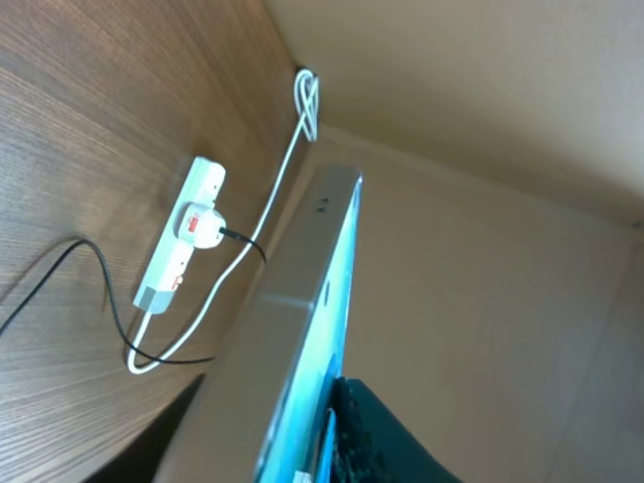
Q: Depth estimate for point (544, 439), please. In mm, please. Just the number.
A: 796
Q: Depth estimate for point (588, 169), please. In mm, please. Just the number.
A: 694
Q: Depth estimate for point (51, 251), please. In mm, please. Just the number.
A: 361
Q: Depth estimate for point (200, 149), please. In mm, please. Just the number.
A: 530
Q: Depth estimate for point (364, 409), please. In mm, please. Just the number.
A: 79
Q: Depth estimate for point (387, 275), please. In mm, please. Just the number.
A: 876
